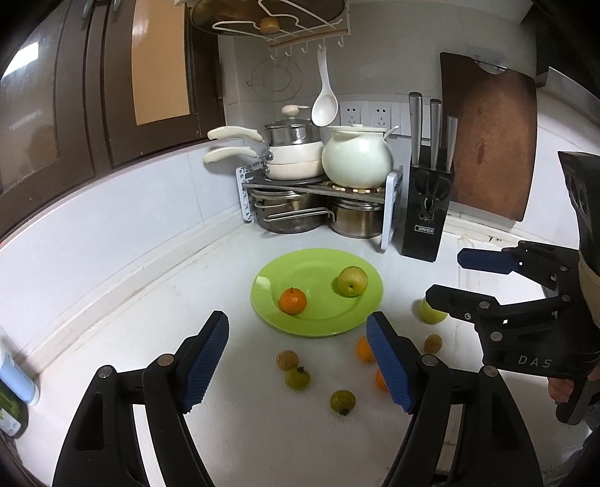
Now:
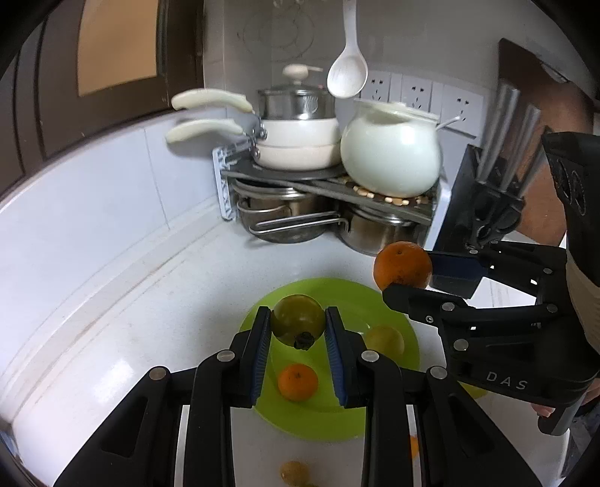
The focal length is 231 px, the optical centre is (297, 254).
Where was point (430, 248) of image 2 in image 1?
[388, 220]
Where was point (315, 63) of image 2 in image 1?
[305, 100]
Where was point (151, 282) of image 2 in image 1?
[190, 262]
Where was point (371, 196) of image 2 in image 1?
[343, 189]
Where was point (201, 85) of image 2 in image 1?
[224, 121]
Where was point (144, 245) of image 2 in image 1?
[186, 235]
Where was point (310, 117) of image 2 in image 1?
[302, 142]
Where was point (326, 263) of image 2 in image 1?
[320, 244]
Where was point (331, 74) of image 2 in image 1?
[314, 109]
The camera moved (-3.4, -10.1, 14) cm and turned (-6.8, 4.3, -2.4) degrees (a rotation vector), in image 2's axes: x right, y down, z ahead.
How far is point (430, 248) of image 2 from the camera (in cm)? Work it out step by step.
Same point in image 1: (388, 220)
Lens distortion: too large to triangulate
Depth by eye ≈ 28.4 cm
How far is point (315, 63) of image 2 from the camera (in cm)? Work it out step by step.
Same point in image 1: (305, 100)
Lens distortion: too large to triangulate
Depth by eye ≈ 33.1 cm
